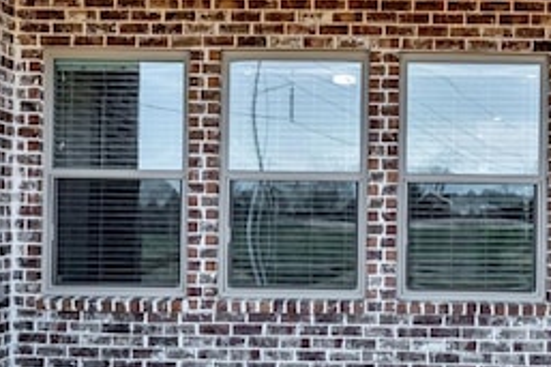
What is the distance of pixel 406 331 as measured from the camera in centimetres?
545

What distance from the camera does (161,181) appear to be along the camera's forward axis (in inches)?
229

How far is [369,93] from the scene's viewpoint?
5.59 m

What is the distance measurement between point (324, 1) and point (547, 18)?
4.72 feet

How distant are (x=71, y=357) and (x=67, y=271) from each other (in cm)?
56

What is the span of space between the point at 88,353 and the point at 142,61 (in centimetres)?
193

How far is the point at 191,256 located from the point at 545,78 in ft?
8.40

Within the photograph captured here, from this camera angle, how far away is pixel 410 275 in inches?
219

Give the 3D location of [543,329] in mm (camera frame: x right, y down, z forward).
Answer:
(1701, 926, 5311)

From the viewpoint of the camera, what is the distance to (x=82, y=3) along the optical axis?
5.88m

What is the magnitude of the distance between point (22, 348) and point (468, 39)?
3.52 metres

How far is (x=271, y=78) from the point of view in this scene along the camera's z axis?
18.8 feet

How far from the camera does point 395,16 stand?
18.3 feet

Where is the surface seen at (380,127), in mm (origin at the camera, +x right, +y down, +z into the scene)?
(685, -360, 5578)

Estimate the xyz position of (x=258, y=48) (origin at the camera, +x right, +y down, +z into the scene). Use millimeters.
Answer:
(-98, -869, 5679)

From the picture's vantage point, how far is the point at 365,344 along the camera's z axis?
5486 millimetres

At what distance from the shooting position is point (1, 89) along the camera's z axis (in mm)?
5767

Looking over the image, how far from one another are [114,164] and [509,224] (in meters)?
2.62
